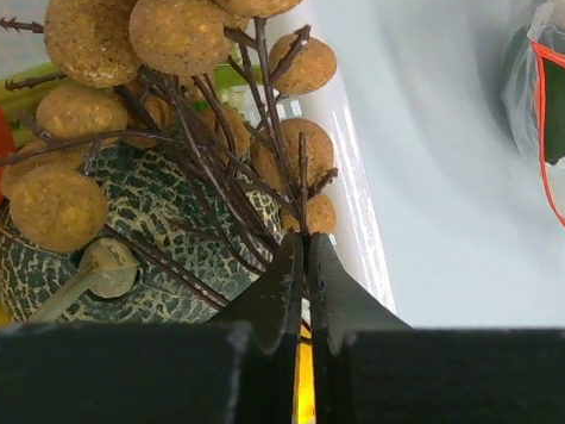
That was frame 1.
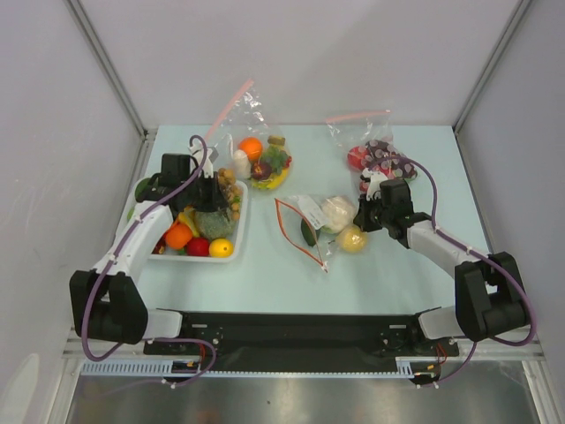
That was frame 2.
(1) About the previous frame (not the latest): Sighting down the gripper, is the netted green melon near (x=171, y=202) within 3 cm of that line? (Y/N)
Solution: N
